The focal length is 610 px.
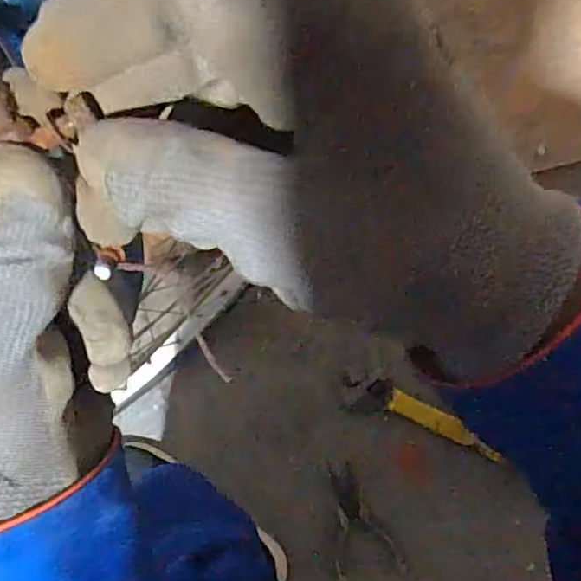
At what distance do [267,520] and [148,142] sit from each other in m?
0.682

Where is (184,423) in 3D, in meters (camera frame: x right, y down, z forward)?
(-0.141, 0.180, 0.780)

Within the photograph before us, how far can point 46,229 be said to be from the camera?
171 millimetres

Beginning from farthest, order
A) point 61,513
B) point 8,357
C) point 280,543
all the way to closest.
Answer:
point 280,543 → point 61,513 → point 8,357

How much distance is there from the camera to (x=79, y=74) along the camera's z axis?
0.555ft

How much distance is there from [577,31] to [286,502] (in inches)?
26.71

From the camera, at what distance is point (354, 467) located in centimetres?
75.3

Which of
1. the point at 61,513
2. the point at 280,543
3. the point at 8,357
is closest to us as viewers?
the point at 8,357

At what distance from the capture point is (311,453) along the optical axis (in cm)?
76.3

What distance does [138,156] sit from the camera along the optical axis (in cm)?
16.3

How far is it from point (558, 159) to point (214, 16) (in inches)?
28.94

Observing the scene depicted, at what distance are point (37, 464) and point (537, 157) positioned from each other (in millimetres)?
746

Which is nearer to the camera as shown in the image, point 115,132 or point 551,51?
point 115,132

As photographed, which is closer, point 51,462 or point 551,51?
point 51,462

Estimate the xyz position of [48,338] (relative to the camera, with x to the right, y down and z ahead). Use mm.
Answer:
(-71, 15, 174)

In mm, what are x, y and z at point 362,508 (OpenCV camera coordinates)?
(90, 281, 744)

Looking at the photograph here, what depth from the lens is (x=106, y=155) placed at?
0.549ft

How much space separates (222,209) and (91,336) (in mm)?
65

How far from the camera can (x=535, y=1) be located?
790 millimetres

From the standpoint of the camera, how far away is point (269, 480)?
0.763 metres

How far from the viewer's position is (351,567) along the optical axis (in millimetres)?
732
